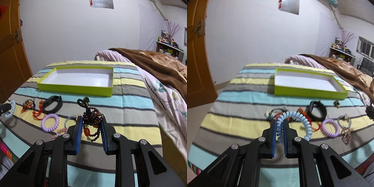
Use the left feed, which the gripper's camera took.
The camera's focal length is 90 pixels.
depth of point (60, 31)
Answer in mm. Along the camera's viewing axis, point (60, 31) is 1012mm out.
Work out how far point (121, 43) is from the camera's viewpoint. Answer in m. Point (121, 43) appears at a camera distance of 1.397m.
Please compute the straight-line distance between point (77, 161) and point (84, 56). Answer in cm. Measured in 3D, the distance from point (77, 161) to point (84, 56) is 145.5cm.
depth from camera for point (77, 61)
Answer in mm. Measured from the camera, point (77, 61) is 530mm away.
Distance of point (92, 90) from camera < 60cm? Yes.
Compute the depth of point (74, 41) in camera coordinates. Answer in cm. Measured from the camera, point (74, 41) is 117.6cm away.
